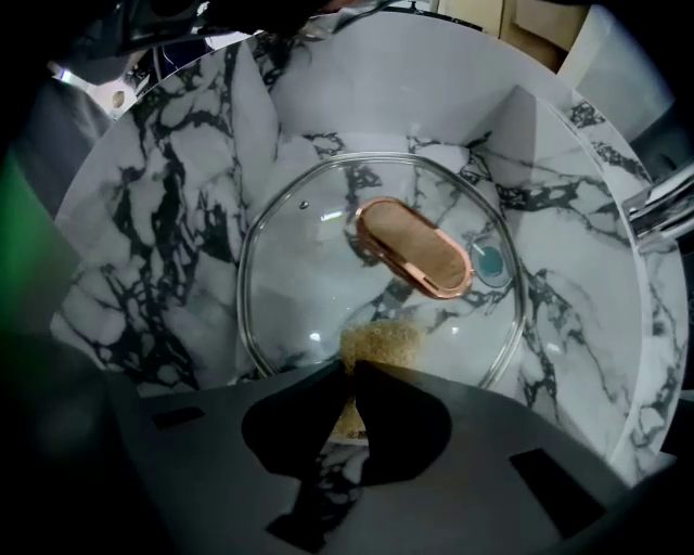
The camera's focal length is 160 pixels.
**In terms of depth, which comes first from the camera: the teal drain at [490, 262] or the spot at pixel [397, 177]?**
The teal drain at [490, 262].

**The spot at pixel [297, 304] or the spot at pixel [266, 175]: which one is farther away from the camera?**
The spot at pixel [266, 175].

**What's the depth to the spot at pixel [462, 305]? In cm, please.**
14.4 centimetres.

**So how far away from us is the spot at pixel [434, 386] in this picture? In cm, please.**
6.2 centimetres.

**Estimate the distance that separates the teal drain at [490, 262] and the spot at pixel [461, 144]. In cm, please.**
20.5 centimetres.

